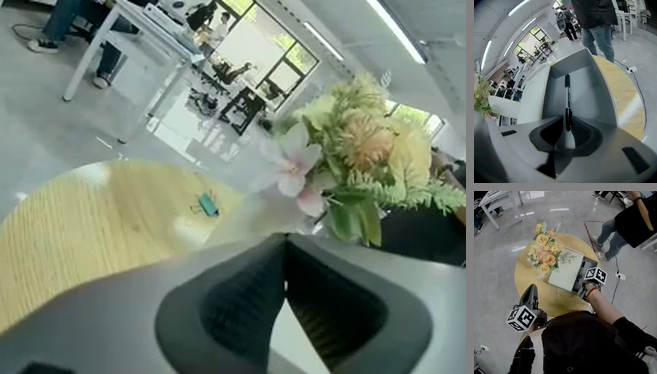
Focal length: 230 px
The camera sees pixel (105, 97) at a depth of 179 centimetres.
Pixel (123, 235) sits 28 centimetres from the camera.
By my estimate, pixel (92, 140) is 140 centimetres from the camera.
